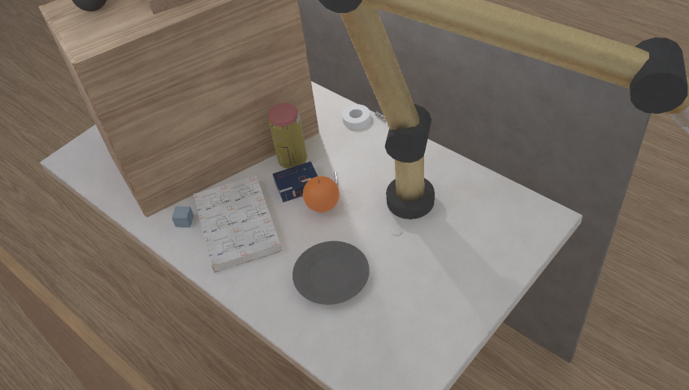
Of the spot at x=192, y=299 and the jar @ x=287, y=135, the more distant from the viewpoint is the spot at x=192, y=299.
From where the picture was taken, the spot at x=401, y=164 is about 1.3 metres away.
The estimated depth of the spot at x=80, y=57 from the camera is 1.2 metres.
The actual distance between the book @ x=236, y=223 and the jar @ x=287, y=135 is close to 0.2 metres.
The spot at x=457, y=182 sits 1.5 metres from the camera.
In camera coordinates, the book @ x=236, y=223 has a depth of 1.4 metres.
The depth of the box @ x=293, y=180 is 1.5 metres.
